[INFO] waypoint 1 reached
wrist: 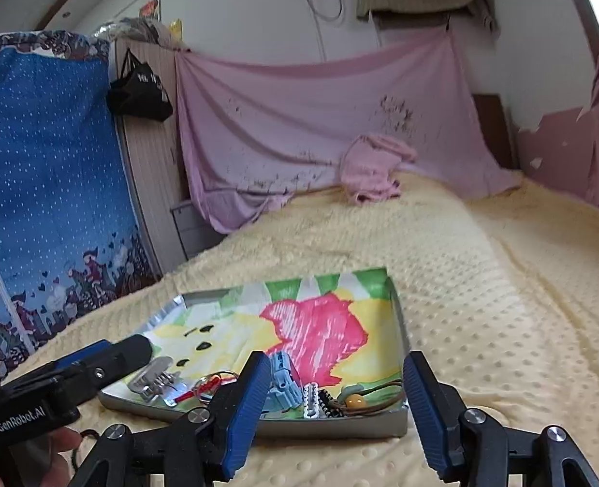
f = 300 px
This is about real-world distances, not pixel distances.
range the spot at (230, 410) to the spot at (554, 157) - 1508mm
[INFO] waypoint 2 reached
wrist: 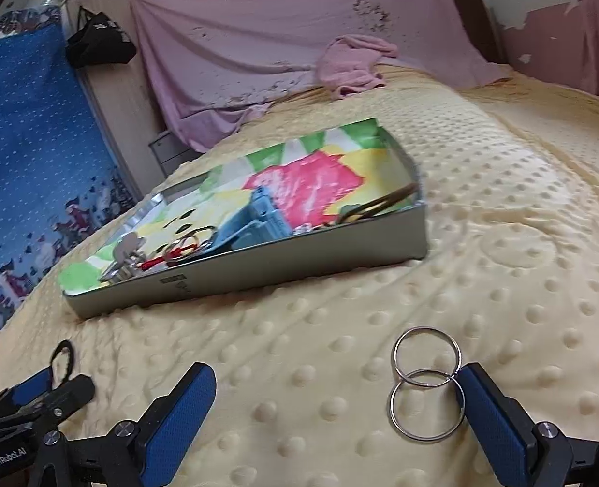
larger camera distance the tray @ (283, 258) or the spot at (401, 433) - The tray @ (283, 258)
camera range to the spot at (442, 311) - 120mm
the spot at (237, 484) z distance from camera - 82mm
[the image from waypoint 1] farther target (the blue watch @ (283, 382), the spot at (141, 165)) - The spot at (141, 165)
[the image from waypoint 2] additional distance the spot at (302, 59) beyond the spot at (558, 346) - 1161mm
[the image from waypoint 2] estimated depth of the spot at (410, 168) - 209mm
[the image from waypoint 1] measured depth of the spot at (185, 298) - 481mm
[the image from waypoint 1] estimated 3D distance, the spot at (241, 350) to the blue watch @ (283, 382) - 135mm
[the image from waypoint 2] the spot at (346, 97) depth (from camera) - 893mm
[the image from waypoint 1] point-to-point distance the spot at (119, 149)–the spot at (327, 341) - 1373mm
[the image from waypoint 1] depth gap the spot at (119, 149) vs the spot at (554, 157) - 252mm
